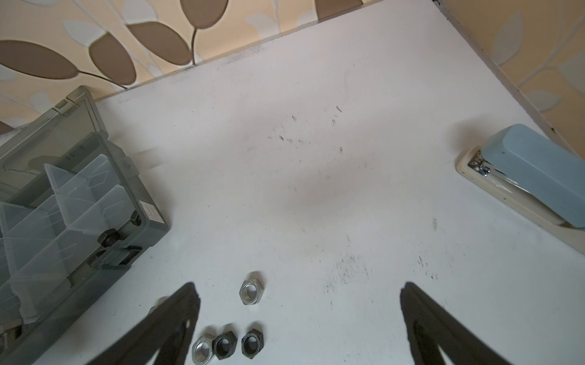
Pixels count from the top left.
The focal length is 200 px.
Question: Suppose someone pokes the blue stapler so it slides left in the picture; does it go away from the centre or toward the centre of the frame?
[A] away from the centre [B] toward the centre
Answer: [B] toward the centre

Question: If the arm is centered on the silver nut located at (253, 289) and needs to be centered on the blue stapler, does it move right or left in the camera view?
[A] right [B] left
Answer: [A] right

Question: Picture a shutter sliding up over the image from the bottom. Which gets covered first: the blue stapler or the silver nut located at (253, 289)?
[A] the silver nut [B] the blue stapler
Answer: [A] the silver nut

